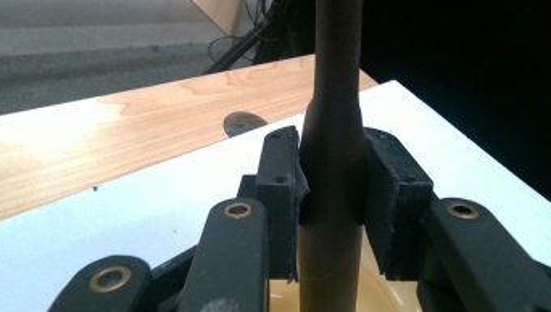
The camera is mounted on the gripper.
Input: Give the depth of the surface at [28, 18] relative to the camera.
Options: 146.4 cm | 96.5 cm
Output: 146.4 cm
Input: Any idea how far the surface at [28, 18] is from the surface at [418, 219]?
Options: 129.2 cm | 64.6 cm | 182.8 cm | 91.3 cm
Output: 182.8 cm
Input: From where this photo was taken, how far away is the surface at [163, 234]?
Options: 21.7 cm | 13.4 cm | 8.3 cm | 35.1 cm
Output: 21.7 cm
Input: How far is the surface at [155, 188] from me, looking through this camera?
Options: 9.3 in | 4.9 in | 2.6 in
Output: 9.3 in
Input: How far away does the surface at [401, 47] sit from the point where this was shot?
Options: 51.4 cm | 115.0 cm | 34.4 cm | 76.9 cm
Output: 115.0 cm
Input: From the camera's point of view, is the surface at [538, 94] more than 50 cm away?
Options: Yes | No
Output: Yes
